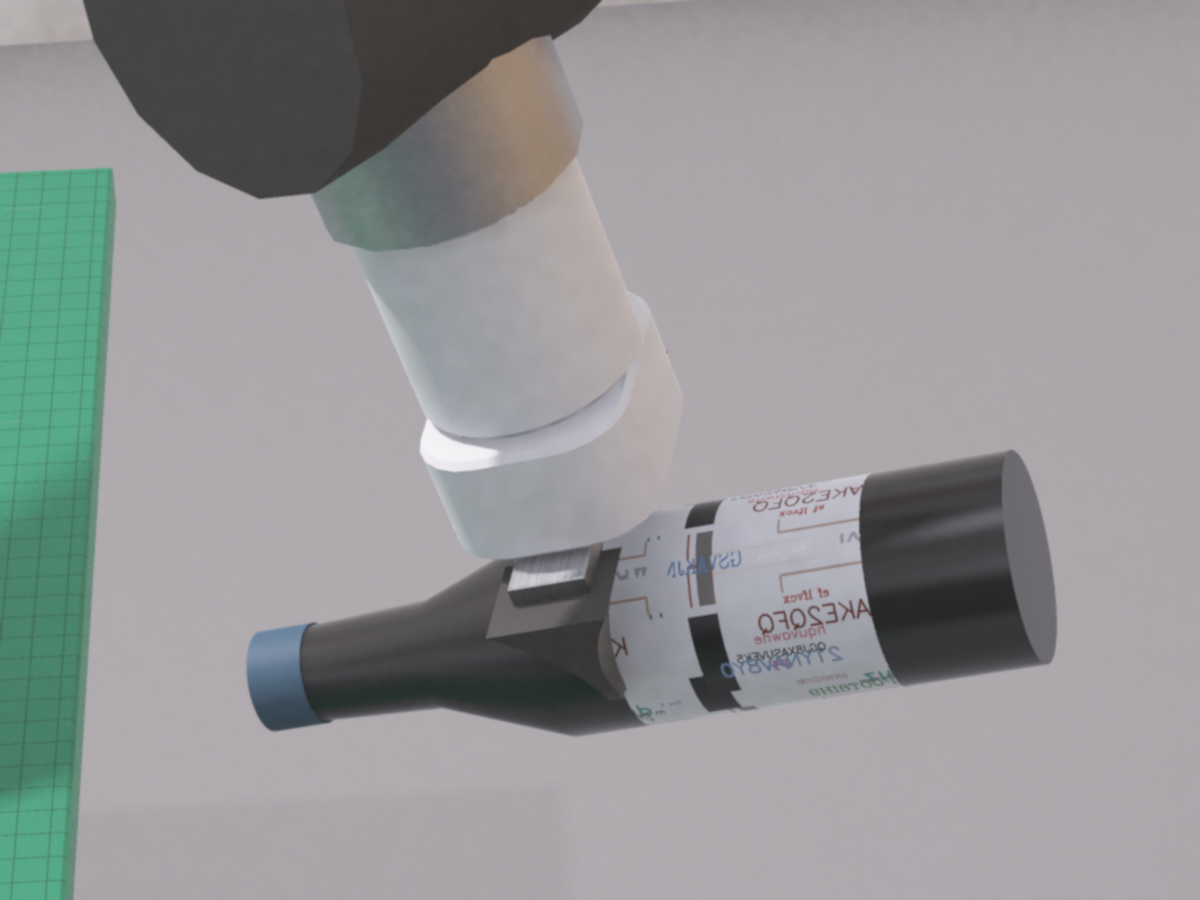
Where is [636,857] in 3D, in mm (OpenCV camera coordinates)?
(28, 310, 2604)

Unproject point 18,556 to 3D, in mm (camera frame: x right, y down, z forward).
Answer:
(-269, 49, 1583)

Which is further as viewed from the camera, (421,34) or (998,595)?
(998,595)

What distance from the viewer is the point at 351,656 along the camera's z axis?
0.988 meters

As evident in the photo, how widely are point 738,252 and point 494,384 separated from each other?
7.787ft

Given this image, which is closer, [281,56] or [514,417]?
[281,56]

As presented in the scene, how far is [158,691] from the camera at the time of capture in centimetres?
275.6

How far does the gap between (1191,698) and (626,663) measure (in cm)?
186.4

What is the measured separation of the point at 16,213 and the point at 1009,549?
3.283ft

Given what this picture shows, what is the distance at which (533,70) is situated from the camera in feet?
2.820

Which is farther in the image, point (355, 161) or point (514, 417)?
point (514, 417)

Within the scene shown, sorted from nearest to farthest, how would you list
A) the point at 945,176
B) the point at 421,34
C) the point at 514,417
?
the point at 421,34
the point at 514,417
the point at 945,176

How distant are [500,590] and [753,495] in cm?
8.3

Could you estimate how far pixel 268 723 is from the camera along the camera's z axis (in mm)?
1002

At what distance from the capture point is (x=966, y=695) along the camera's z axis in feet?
9.023

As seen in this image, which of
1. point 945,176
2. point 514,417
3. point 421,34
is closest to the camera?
point 421,34

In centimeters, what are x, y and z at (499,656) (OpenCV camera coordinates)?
(-2.8, 5.8, 96.1)

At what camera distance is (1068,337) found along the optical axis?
314.3 centimetres

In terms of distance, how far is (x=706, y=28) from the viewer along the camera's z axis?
3588 mm

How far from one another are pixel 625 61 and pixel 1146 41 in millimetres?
545

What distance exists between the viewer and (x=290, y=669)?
3.259 ft

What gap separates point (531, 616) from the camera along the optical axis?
908 mm

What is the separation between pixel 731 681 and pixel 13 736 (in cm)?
61.7
